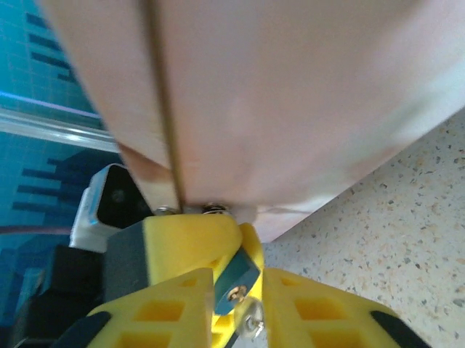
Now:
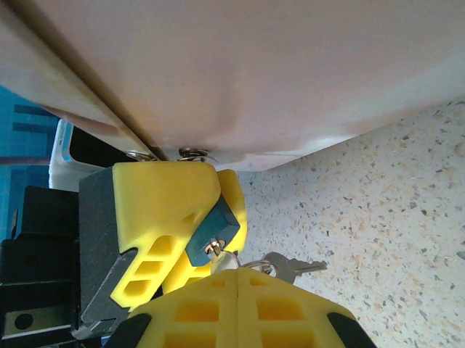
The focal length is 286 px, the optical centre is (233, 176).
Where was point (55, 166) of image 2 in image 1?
[79, 229]
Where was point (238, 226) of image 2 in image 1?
[258, 271]
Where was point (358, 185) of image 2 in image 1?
[356, 246]
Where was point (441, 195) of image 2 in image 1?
[429, 249]
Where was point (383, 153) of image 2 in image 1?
[374, 216]
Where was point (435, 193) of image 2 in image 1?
[424, 247]
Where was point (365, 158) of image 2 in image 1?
[360, 222]
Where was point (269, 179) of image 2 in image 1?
[272, 248]
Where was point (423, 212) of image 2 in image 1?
[417, 265]
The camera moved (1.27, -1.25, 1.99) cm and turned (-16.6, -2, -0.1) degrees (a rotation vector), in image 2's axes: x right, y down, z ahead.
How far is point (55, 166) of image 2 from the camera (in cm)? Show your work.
Same point in image 1: (79, 229)
Lens distortion: small
With the camera's turn undone = (79, 229) rotated by (16.6, 2, 0.1) degrees = (93, 145)
Parallax in x = 93 - 55 = 38 px
Pixels from centre = 93 - 233 = -140 px
Depth = (focal length × move right - pixels from centre × move ahead) / parallax = (286 × 1.27 - (-140) × 1.99) / 38 = (363.22 - (-278.6)) / 38 = 641.82 / 38 = 16.9 cm
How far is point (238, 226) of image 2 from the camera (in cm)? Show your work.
Same point in image 1: (258, 271)
Lens distortion: small
With the camera's turn undone = (258, 271) rotated by (16.6, 2, 0.1) degrees = (267, 185)
Parallax in y = 185 - 226 = -41 px
Pixels from centre = 185 - 176 = 9 px
Depth = (focal length × move down - pixels from centre × move ahead) / parallax = (286 × (-1.25) - 9 × 1.99) / (-41) = (-357.5 - 17.91) / (-41) = -375.41 / (-41) = 9.2 cm
